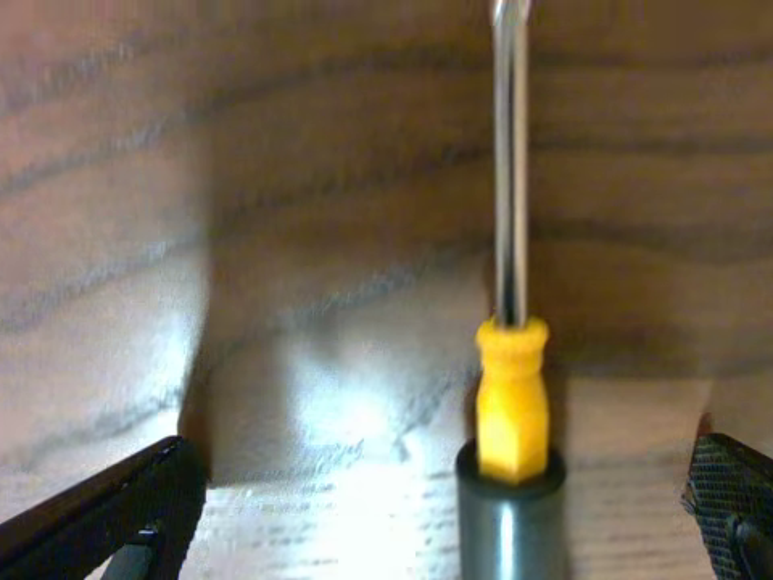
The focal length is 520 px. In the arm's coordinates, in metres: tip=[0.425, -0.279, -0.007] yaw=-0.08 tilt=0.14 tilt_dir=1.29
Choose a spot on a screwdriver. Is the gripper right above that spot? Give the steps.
Screwdriver: at (512, 401)
Going straight down, the gripper lands at: (435, 472)
Offset right in the image ≈ 0.011 m
Offset up in the image ≈ 0.021 m
Image right, in the arm's axes = (cos(yaw), sin(yaw)) = (cos(-0.08), sin(-0.08)) = (0.997, -0.080)
Image up, in the arm's axes = (-sin(yaw), cos(yaw)) = (0.080, 0.997)
Move = offset right · image right + offset up · image up = 0.011 · (0.997, -0.080) + 0.021 · (0.080, 0.997) = (0.013, 0.020) m
Goal = tip + move = (0.425, -0.279) + (0.013, 0.020) = (0.438, -0.259) m
Distance to move = √(0.013² + 0.020²) = 0.024 m
Lined up (within 0.02 m)? 0.024 ≥ 0.02, so no
